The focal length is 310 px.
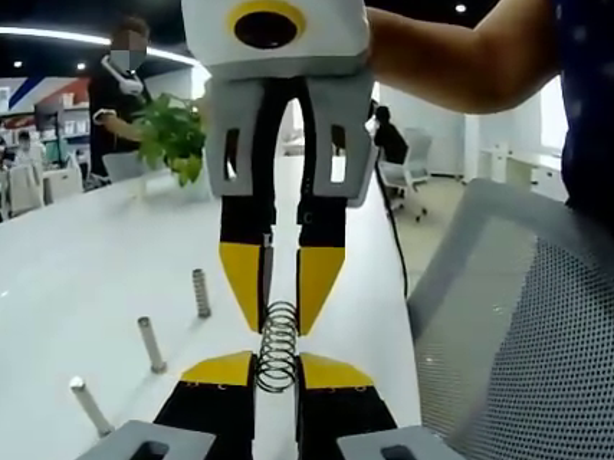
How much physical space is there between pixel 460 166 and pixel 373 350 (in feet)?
17.917

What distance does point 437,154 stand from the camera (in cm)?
488.3

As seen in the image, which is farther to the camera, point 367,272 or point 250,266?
point 367,272

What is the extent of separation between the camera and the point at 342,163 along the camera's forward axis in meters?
0.139

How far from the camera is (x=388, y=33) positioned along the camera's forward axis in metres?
0.214

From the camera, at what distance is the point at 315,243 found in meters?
0.141

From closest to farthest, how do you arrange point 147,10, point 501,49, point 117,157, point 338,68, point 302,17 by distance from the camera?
point 302,17 < point 338,68 < point 501,49 < point 117,157 < point 147,10

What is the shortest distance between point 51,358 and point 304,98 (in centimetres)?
34.3

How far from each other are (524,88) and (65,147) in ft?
14.276

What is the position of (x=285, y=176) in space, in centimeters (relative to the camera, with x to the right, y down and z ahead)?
(-8.6, -21.7, 121.5)

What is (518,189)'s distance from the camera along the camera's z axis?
244 mm

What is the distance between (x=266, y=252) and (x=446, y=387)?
0.227 m

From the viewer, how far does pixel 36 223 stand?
660 millimetres

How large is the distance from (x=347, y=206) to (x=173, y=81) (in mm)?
6189

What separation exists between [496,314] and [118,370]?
14.08 inches

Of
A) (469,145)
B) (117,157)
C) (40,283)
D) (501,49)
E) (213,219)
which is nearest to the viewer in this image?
(501,49)

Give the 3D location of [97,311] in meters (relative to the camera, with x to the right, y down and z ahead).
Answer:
(-0.265, 0.109, 0.313)

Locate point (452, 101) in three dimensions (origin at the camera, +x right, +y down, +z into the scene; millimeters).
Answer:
(153, -130, 269)

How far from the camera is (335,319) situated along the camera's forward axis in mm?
328

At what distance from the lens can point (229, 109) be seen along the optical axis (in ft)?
0.463

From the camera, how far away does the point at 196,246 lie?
1.740 ft

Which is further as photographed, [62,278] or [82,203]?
[82,203]

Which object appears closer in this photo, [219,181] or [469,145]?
[219,181]
